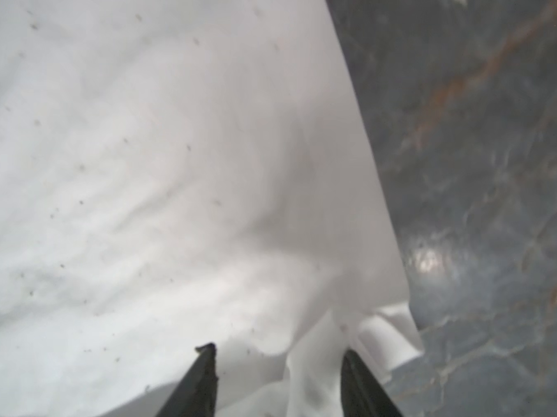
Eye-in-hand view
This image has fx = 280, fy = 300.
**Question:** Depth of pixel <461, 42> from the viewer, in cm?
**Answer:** approx. 9.6 cm

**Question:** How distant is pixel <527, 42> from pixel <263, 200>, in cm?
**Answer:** approx. 10.9 cm

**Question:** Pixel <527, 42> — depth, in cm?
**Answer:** approx. 9.3 cm

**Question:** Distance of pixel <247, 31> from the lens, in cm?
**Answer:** approx. 10.6 cm

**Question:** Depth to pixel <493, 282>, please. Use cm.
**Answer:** approx. 11.5 cm

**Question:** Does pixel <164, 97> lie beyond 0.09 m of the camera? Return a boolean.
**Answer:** true

